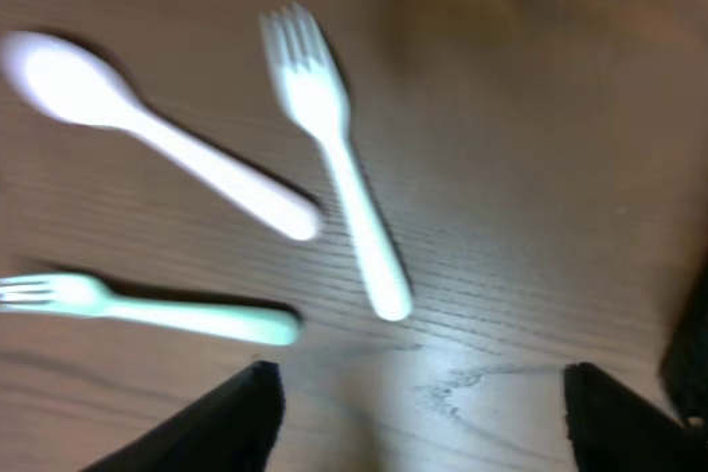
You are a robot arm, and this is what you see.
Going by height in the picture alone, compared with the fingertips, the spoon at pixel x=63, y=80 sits higher.
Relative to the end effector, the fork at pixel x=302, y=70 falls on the left.
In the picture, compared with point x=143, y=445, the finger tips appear higher.
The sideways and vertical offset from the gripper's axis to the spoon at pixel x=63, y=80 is 16.6 centimeters to the left and 4.6 centimeters up.
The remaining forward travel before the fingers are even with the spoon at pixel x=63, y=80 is 14.2 centimeters.
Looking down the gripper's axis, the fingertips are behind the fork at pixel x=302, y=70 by 14.2 centimeters.
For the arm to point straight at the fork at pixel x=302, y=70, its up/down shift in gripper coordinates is 5.0 centimeters up.
